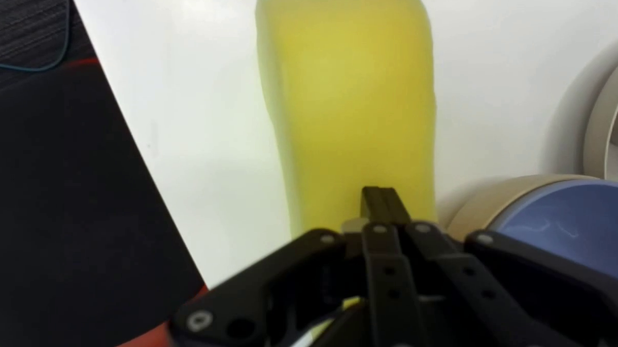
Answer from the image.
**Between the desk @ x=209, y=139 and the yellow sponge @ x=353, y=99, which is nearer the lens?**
yellow sponge

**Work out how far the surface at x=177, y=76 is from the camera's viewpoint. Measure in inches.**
10.3

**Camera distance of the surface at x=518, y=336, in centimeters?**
7.3

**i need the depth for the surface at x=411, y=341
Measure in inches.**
2.8

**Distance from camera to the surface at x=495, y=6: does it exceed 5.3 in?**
yes

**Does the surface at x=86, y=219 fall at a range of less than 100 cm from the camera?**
yes

